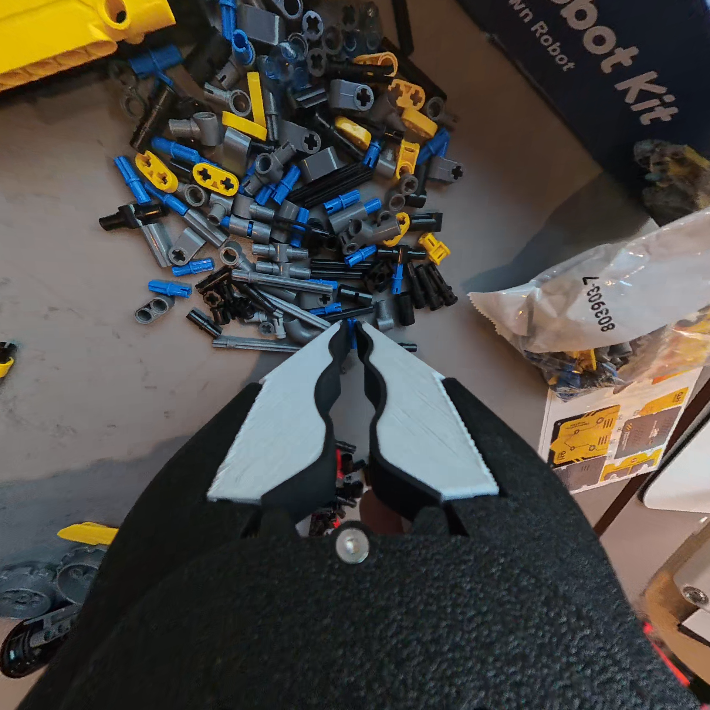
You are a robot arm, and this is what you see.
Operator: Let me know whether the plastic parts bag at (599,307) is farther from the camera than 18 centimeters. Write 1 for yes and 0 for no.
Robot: 0
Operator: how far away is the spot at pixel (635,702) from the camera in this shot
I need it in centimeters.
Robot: Approximately 3.7 centimeters.
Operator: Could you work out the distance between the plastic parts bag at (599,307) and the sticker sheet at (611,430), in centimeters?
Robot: About 16.8 centimeters, straight-line.
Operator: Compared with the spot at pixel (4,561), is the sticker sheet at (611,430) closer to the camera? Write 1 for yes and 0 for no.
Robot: 0
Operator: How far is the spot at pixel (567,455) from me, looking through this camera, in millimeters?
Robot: 238 millimeters, roughly.
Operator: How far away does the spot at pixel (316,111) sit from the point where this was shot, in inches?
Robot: That's 4.4 inches.
